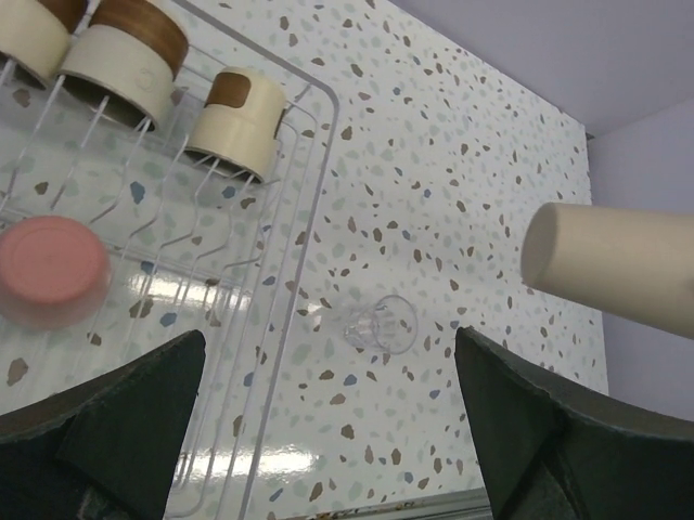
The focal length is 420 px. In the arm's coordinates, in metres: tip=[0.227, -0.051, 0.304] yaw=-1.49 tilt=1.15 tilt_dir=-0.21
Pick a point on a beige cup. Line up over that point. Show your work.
Beige cup: pixel (622, 262)
Going straight down, the gripper lands at: (169, 348)
Offset right in the picture ≈ 0.197 m
Offset up in the picture ≈ 0.047 m
Picture right, in the arm's axes = (cos(yaw), sin(yaw)) = (cos(-1.49), sin(-1.49)) = (0.081, -0.997)
Picture up, in the arm's axes = (-sin(yaw), cos(yaw)) = (0.997, 0.081)
Move = offset right × picture right + offset up × picture up = 0.197 × (0.081, -0.997) + 0.047 × (0.997, 0.081) = (0.063, -0.193) m
New position = tip + move = (0.227, -0.051) + (0.063, -0.193) = (0.290, -0.244) m
Length of the move = √(0.063² + (-0.193)²) = 0.203 m
Lined up before the move (within 0.02 m)? 0.203 ≥ 0.02, so no
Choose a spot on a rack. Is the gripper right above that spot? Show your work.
Rack: pixel (206, 244)
Going straight down, the gripper lands at: (169, 348)
Offset right in the picture ≈ 0.026 m
Offset up in the picture ≈ 0.103 m
Picture right, in the arm's axes = (cos(yaw), sin(yaw)) = (cos(-1.49), sin(-1.49)) = (0.081, -0.997)
Picture up, in the arm's axes = (-sin(yaw), cos(yaw)) = (0.997, 0.081)
Move = offset right × picture right + offset up × picture up = 0.026 × (0.081, -0.997) + 0.103 × (0.997, 0.081) = (0.105, -0.018) m
New position = tip + move = (0.227, -0.051) + (0.105, -0.018) = (0.332, -0.069) m
Length of the move = √(0.105² + (-0.018)²) = 0.107 m
Lined up (within 0.02 m)? 0.107 ≥ 0.02, so no
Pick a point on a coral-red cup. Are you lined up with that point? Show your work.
Coral-red cup: pixel (54, 262)
Going straight down, the gripper lands at: (169, 348)
Offset right in the picture ≈ -0.091 m
Offset up in the picture ≈ 0.044 m
Picture right, in the arm's axes = (cos(yaw), sin(yaw)) = (cos(-1.49), sin(-1.49)) = (0.081, -0.997)
Picture up, in the arm's axes = (-sin(yaw), cos(yaw)) = (0.997, 0.081)
Move = offset right × picture right + offset up × picture up = -0.091 × (0.081, -0.997) + 0.044 × (0.997, 0.081) = (0.036, 0.094) m
New position = tip + move = (0.227, -0.051) + (0.036, 0.094) = (0.263, 0.043) m
Length of the move = √(0.036² + 0.094²) = 0.101 m
Lined up (within 0.02 m)? 0.101 ≥ 0.02, so no
